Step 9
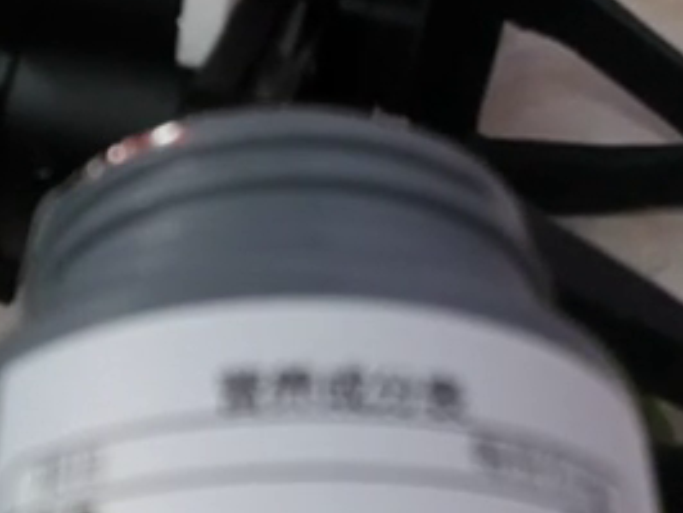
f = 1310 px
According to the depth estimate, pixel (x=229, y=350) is 2.8 inches from the camera.
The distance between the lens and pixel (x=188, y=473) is 2.6 inches.
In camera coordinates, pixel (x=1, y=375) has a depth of 3.0 inches.
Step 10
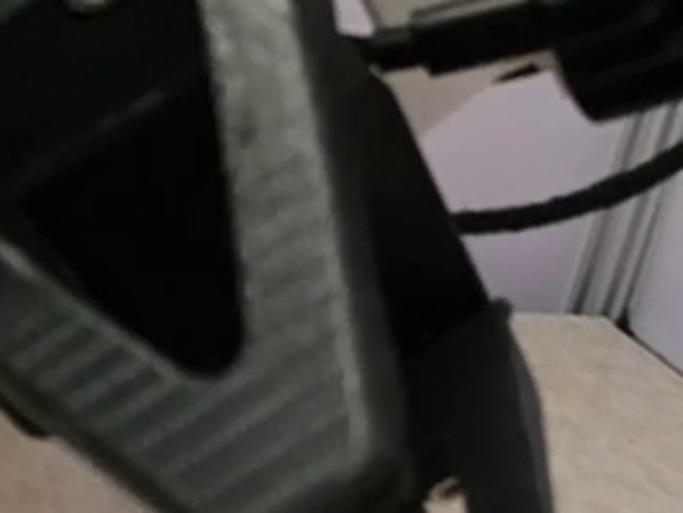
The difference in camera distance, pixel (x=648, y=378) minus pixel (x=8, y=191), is 27.8 inches.
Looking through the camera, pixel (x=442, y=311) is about 7.7 inches away.
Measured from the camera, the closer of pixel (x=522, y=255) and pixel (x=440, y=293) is pixel (x=440, y=293).
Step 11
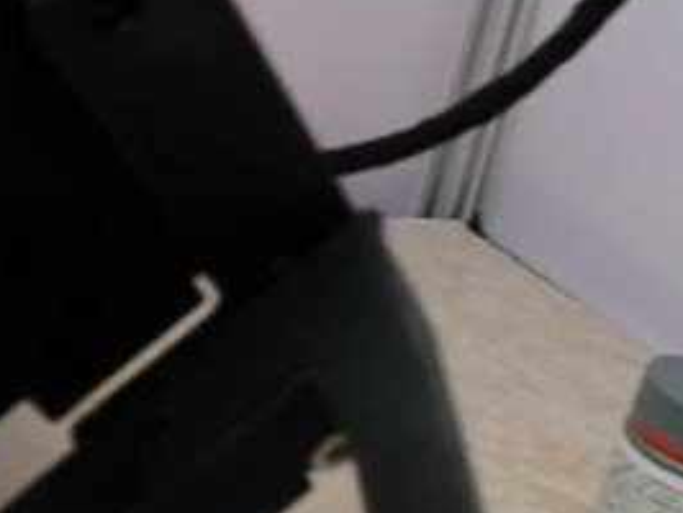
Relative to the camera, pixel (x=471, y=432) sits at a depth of 24.4 inches.
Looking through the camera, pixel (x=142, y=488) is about 5.8 inches away.
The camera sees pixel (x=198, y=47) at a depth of 5.6 inches.
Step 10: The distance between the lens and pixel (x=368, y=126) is 6.7 inches.
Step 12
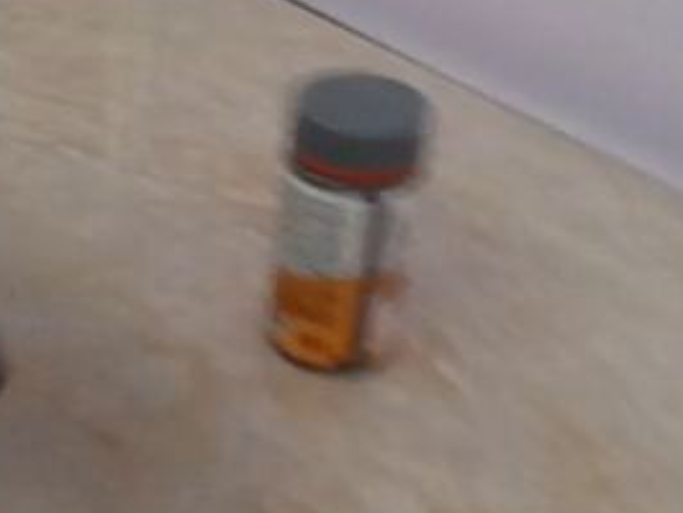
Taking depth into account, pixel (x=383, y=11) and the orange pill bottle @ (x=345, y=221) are 15.3 inches apart.
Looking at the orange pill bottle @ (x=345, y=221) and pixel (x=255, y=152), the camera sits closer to the orange pill bottle @ (x=345, y=221).
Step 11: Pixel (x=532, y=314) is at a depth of 31.2 inches.
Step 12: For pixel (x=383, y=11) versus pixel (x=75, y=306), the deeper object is pixel (x=383, y=11).
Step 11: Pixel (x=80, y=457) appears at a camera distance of 6.0 inches.
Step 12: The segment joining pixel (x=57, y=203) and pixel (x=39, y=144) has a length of 2.3 inches.
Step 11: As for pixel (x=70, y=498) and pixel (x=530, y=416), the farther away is pixel (x=530, y=416).
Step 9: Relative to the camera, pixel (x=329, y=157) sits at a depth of 3.4 inches.
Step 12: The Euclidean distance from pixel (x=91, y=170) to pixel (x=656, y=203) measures 11.1 inches.
